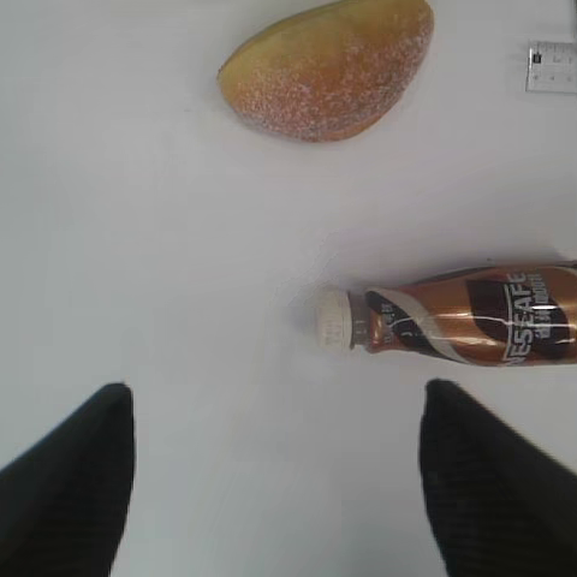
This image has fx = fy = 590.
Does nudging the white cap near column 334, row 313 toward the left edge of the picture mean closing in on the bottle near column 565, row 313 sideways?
no

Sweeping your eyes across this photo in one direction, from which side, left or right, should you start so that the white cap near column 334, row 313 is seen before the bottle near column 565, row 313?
left

